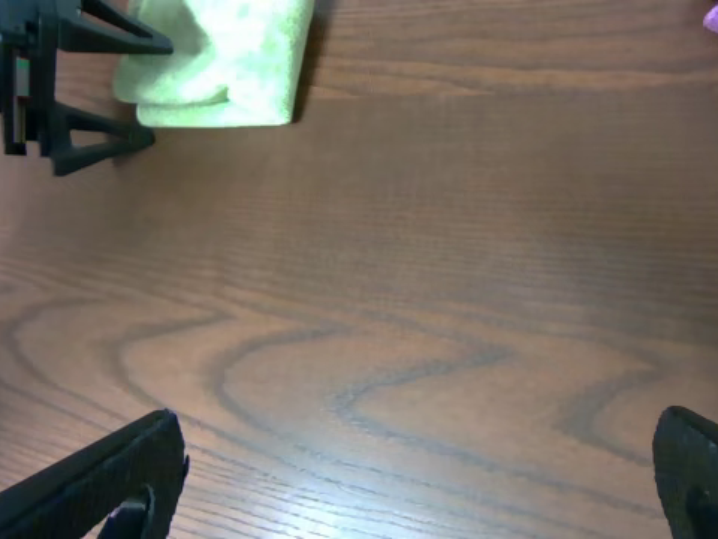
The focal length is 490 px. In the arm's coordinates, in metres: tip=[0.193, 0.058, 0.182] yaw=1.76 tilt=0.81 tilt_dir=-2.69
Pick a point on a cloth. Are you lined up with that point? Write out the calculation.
Cloth: at (222, 84)
Going straight down, the gripper lands at: (505, 443)
Gap right in the image ≈ -0.195 m
Gap up in the image ≈ 0.256 m
Image right, in the arm's axes = (cos(yaw), sin(yaw)) = (cos(1.76), sin(1.76)) = (-0.188, 0.982)
Image up, in the arm's axes = (-sin(yaw), cos(yaw)) = (-0.982, -0.188)
Move = gap right × image right + gap up × image up = -0.195 × (-0.188, 0.982) + 0.256 × (-0.982, -0.188) = (-0.215, -0.240) m
Target = tip + move = (0.193, 0.058) + (-0.215, -0.240) = (-0.022, -0.182) m
Distance to move = √((-0.215)² + (-0.240)²) = 0.322 m
Lined up (within 0.02 m)? 0.322 ≥ 0.02, so no
